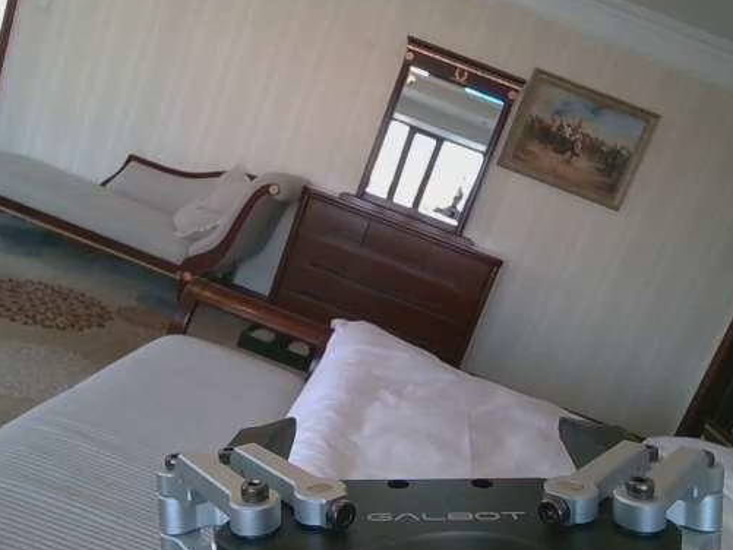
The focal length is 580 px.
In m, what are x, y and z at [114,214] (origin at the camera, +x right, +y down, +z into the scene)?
(-1.306, -0.313, 3.089)

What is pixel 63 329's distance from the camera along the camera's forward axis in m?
2.472

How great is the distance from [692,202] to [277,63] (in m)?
2.665

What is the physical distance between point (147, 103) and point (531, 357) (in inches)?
114.06

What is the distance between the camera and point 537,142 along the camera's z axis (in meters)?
3.468

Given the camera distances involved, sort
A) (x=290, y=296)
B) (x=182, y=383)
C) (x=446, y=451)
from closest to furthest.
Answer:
(x=446, y=451) → (x=182, y=383) → (x=290, y=296)

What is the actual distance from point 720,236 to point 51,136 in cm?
421.6

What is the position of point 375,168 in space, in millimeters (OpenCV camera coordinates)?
(59, -641, 3543)

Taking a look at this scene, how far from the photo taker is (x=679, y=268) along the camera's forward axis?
3.482m

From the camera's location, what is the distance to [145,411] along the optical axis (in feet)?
3.942

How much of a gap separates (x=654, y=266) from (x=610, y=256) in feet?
0.924

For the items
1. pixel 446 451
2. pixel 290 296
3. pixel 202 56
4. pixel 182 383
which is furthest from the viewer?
pixel 202 56

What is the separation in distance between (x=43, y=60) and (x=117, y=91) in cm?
49.5

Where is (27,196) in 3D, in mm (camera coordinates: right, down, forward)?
(-1749, -401, 3081)

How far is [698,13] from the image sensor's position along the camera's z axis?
3.060m

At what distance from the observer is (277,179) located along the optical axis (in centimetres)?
294.4

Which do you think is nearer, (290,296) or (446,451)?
(446,451)

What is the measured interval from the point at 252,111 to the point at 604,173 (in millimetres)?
2186

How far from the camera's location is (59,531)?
0.818 metres

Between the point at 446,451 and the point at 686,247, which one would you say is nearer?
the point at 446,451

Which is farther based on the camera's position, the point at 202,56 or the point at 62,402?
the point at 202,56

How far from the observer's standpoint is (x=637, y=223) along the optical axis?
3.475 metres

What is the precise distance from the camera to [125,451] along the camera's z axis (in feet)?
3.439
